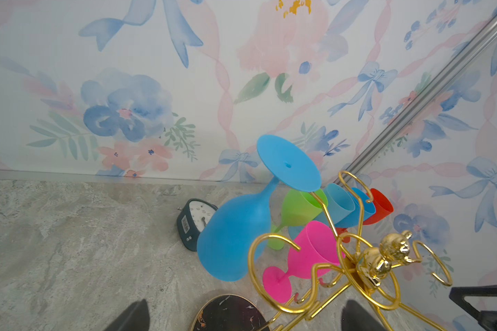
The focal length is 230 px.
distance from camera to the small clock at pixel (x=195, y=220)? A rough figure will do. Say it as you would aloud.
Four hundred forty-seven millimetres

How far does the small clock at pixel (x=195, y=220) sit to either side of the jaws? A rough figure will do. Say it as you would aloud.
Left ninety millimetres

